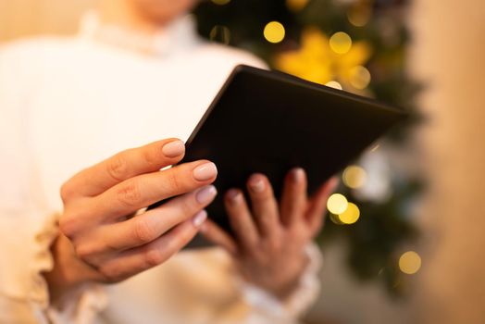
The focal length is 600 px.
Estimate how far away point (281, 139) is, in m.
0.52
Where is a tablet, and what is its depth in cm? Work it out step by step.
Pixel: (282, 131)
Opposite edges: (186, 150), (403, 111)
Span in pixels = √((403 - 186)² + (150 - 111)²) = 220 px
Physical span ≈ 18.5 cm
Depth = focal length × physical span / span in pixels = 600 × 18.5 / 220 = 50.5 cm
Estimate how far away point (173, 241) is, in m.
0.52
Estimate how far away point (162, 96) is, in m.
0.71
